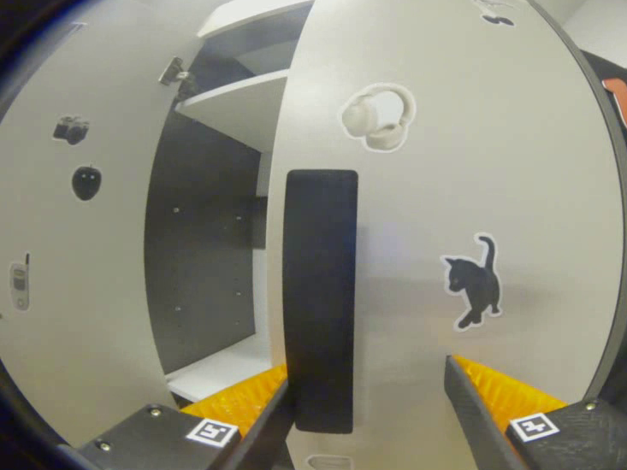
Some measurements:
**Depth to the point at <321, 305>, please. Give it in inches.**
4.5 in

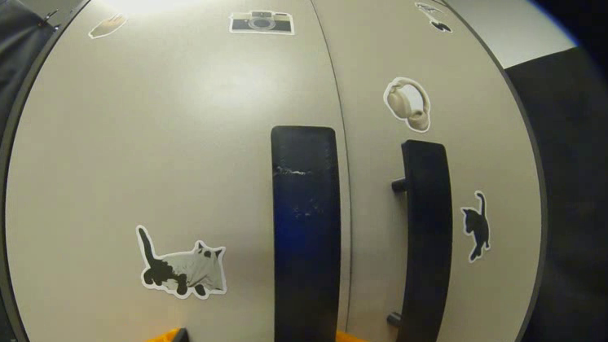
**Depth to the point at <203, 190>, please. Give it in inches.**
5.4 in

